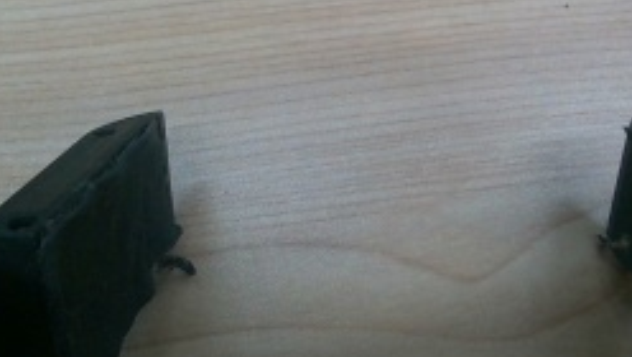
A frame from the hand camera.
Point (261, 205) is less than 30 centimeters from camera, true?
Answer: yes
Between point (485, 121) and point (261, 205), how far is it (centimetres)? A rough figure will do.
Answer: roughly 5 centimeters
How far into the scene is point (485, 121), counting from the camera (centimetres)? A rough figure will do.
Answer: roughly 11 centimeters
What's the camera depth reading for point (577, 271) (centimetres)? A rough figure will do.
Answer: roughly 10 centimeters
